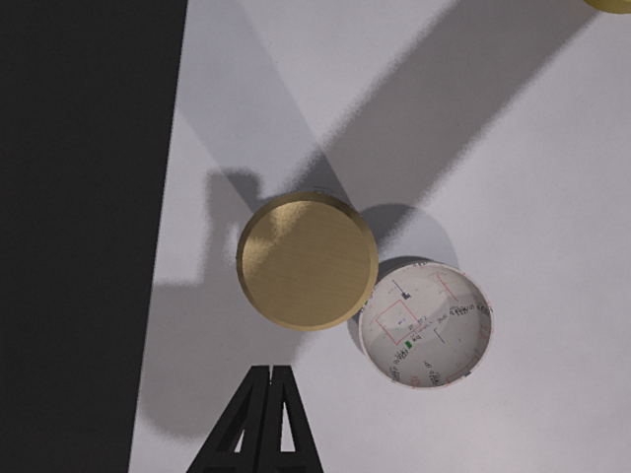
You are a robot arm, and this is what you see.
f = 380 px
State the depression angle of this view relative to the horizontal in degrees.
81°
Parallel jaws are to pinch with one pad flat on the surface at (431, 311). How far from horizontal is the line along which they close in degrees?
90°
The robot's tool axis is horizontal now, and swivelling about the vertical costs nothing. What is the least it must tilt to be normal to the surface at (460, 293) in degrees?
40°
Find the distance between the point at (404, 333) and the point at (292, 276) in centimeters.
16 cm
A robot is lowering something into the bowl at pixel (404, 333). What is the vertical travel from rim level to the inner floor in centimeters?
3 cm
